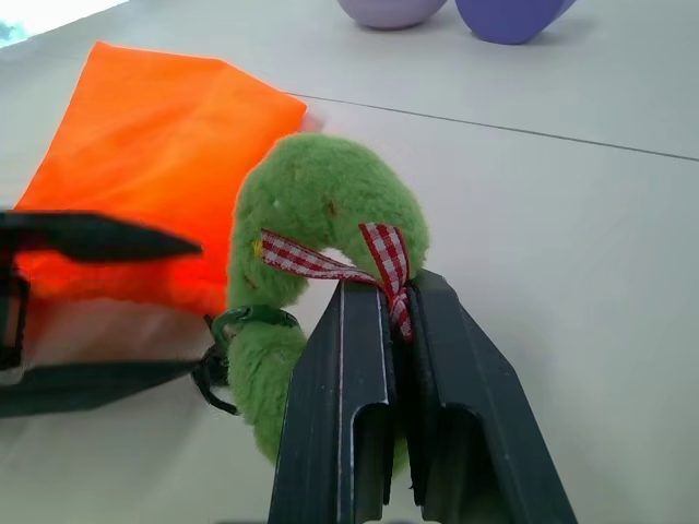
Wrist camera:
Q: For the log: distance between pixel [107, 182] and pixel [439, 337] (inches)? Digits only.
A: 9.2
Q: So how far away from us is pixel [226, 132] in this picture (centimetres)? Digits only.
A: 26.6
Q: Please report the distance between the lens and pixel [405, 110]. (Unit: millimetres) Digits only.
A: 287
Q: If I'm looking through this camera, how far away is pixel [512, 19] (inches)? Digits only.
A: 13.6
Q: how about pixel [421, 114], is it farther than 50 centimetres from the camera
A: no
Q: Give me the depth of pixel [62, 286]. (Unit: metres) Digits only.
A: 0.184
